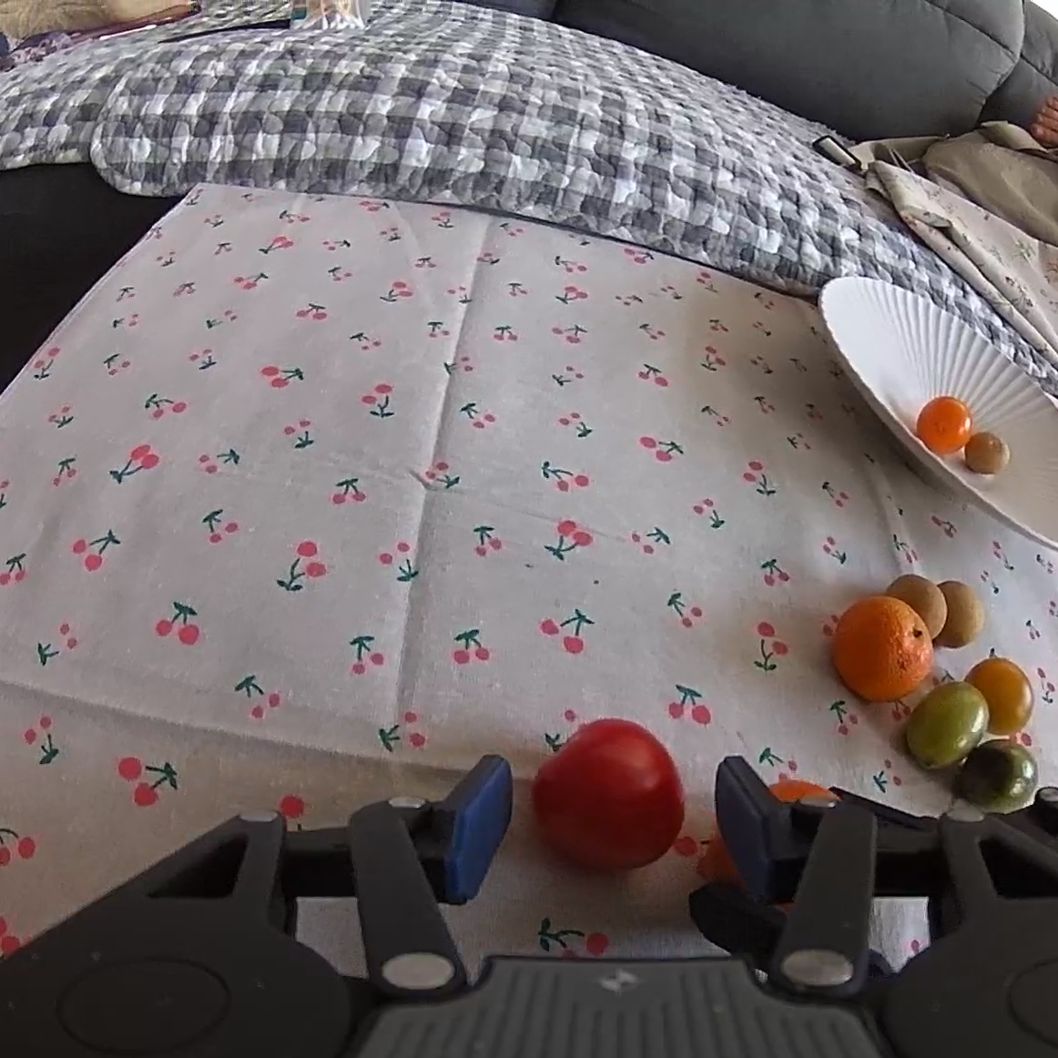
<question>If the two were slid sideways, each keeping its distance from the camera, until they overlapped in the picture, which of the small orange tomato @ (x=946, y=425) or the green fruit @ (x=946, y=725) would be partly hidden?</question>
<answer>the small orange tomato</answer>
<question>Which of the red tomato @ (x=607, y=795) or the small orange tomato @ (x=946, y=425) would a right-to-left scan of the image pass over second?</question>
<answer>the red tomato</answer>
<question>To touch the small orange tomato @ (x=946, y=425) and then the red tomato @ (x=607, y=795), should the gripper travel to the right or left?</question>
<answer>left</answer>
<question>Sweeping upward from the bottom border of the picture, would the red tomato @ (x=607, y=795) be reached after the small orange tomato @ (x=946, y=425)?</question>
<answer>no</answer>
